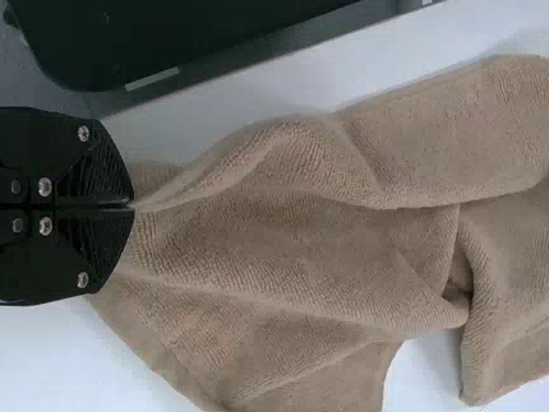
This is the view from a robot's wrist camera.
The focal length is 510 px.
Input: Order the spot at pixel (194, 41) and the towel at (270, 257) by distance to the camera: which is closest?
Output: The towel at (270, 257).
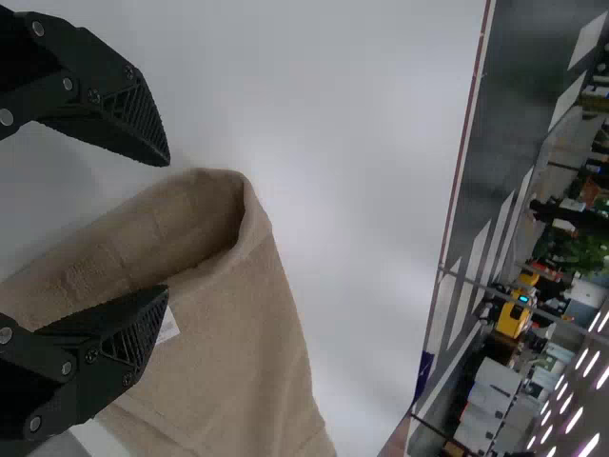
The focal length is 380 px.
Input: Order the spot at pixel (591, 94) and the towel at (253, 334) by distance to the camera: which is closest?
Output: The towel at (253, 334).
